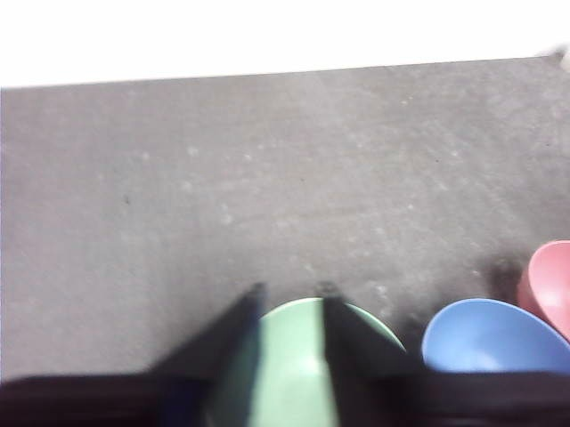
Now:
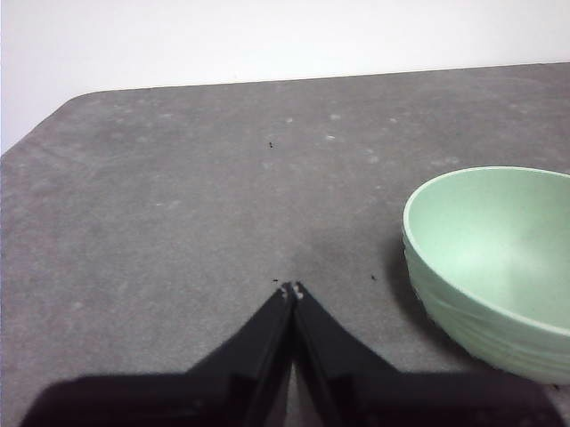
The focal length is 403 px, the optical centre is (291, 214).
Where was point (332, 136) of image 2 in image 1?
[190, 184]
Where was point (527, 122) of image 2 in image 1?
[360, 161]
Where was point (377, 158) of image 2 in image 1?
[230, 218]
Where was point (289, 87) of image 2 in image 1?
[144, 94]
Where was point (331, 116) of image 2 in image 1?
[189, 150]
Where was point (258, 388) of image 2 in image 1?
on the gripper
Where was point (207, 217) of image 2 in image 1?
[66, 319]
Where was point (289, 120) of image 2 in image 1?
[146, 156]
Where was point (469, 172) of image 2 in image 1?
[288, 306]
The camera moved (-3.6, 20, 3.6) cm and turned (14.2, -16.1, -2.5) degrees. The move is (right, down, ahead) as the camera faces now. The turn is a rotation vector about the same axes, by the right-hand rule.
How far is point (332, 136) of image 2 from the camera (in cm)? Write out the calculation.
Same point in image 1: (190, 184)
Lens distortion: small
Without the rotation = (190, 184) rotated by (-14.2, 16.1, 2.5) degrees = (305, 283)
Parallax in y = 283 − 136 = 147 px
Pixels from centre = 283 − 214 = 69 px
Depth = (focal length × move down − pixels from centre × move ahead) / parallax = (403 × 20 − 69 × 3.6) / 147 = (8060 − 248.4) / 147 = 7811.6 / 147 = 53.1 cm
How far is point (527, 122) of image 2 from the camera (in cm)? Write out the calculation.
Same point in image 1: (360, 161)
Lens distortion: small
Without the rotation = (360, 161) rotated by (-14.2, 16.1, 2.5) degrees = (487, 268)
Parallax in y = 268 − 122 = 146 px
Pixels from centre = 268 − 214 = 54 px
Depth = (focal length × move down − pixels from centre × move ahead) / parallax = (403 × 20 − 54 × 3.6) / 146 = (8060 − 194.4) / 146 = 7865.6 / 146 = 53.9 cm
